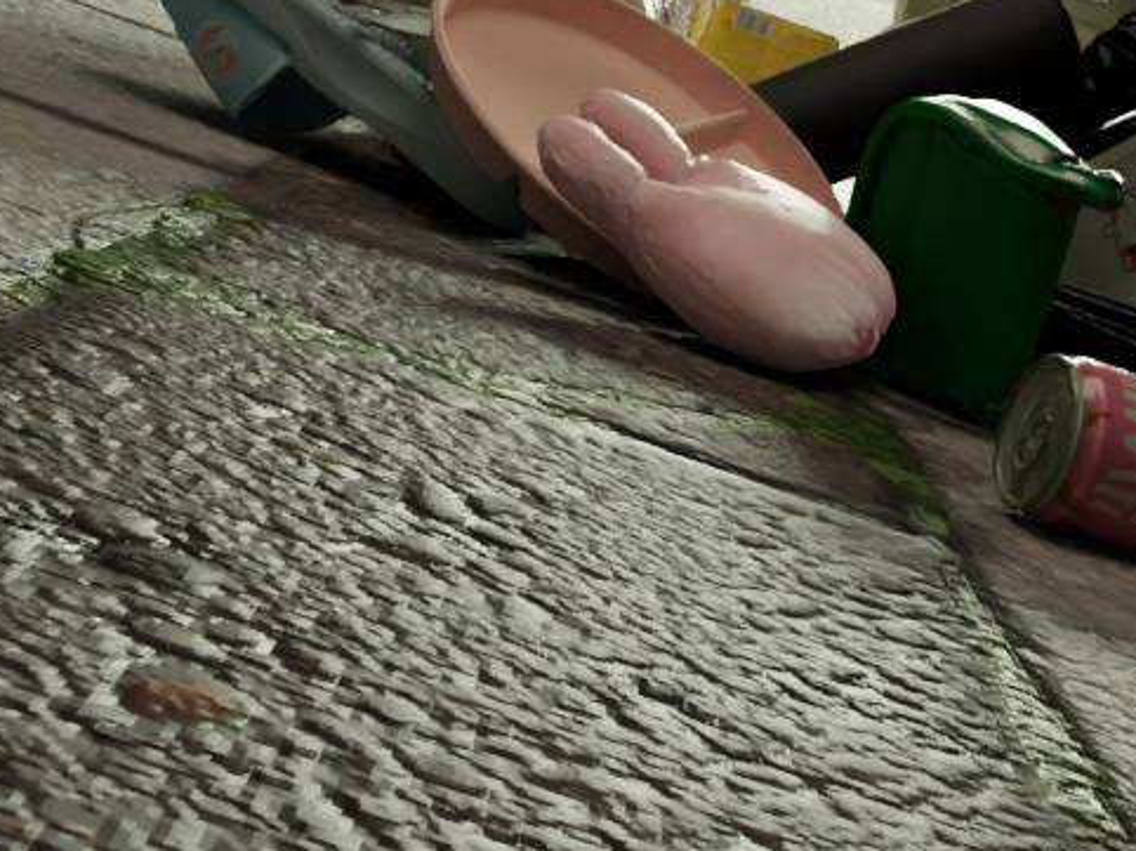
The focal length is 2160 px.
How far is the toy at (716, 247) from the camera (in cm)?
87.7
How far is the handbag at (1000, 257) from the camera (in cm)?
92.7
